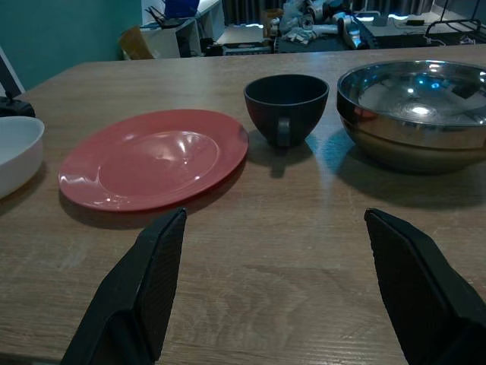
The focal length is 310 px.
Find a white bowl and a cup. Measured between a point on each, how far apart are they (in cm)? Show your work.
White bowl: pixel (27, 159), depth ≈ 32.4 cm
Cup: pixel (270, 106), depth ≈ 30.6 cm
Difference across the image ≈ 25.8 cm
Depth difference = 32.4 - 30.6 = 1.8 cm
Distance = sqrt(difference across the image^2 + depth difference^2) = sqrt(25.8^2 + 1.8^2) = 25.9 cm
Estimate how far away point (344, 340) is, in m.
0.183
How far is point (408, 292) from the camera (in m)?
0.079
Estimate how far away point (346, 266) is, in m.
0.225
